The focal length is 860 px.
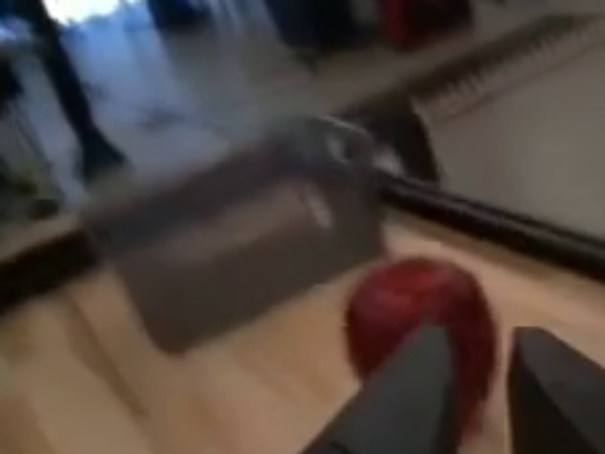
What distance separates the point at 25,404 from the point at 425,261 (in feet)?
1.01

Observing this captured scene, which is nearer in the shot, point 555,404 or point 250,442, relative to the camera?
point 555,404

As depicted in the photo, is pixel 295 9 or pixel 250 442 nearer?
pixel 250 442

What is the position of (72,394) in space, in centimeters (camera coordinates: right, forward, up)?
(-14.3, 56.7, -10.5)

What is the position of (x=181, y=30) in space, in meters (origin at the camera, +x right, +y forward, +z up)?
(-0.645, 4.834, 1.077)

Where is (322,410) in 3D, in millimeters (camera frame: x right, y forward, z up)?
(12, 464, -97)

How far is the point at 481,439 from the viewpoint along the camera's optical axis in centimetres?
40.3

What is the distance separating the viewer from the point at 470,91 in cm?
350.3

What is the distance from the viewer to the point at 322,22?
460.8 centimetres

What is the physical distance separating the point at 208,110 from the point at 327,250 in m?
3.61

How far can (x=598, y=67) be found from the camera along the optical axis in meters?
3.34

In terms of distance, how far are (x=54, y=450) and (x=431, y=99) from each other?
320.3 centimetres

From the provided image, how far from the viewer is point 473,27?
14.237 ft

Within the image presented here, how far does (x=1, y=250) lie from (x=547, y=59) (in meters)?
3.23

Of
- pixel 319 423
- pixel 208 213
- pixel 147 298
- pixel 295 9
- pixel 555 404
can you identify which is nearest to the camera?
pixel 555 404

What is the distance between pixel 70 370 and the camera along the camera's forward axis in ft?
1.97

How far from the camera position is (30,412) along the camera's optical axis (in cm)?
56.3

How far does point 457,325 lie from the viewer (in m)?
0.37

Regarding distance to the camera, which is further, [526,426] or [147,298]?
[147,298]

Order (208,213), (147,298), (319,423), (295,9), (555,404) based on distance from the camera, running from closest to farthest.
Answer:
1. (555,404)
2. (319,423)
3. (147,298)
4. (208,213)
5. (295,9)

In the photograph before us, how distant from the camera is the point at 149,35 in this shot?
4.89 metres

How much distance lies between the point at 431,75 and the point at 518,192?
56.21 inches

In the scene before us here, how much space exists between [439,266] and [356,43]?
14.127 ft
